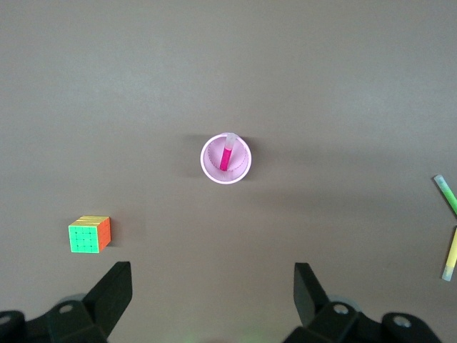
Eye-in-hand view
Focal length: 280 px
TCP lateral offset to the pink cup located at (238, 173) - 1 inch to the right.
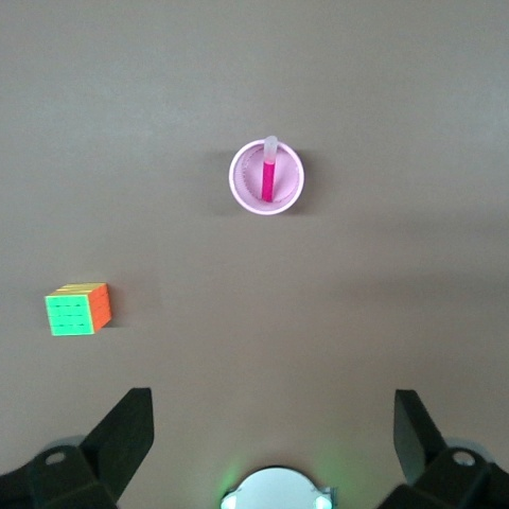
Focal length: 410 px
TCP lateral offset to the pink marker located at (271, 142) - 1 inch to the left.
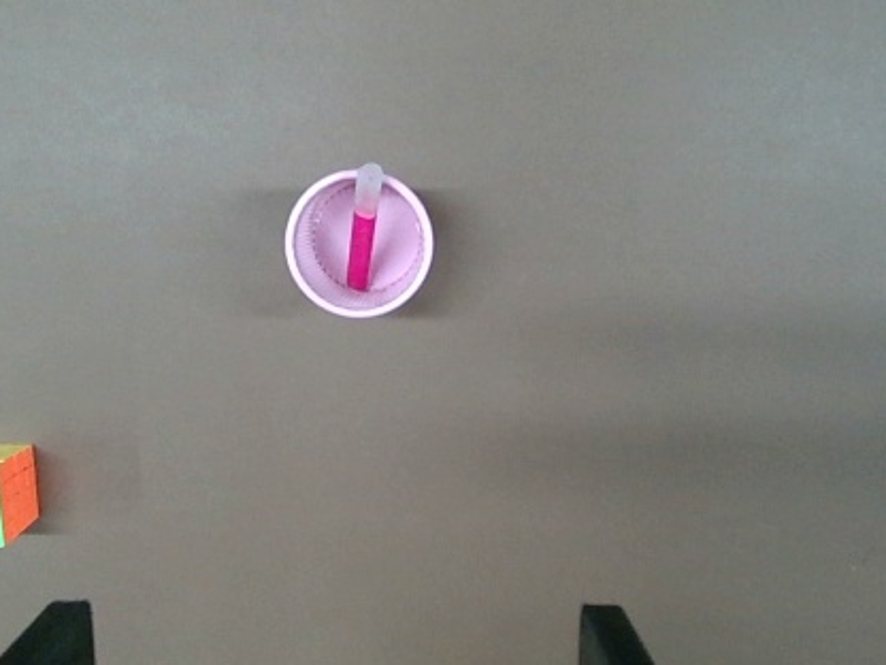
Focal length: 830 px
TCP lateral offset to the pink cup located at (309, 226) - 2 inches to the left.
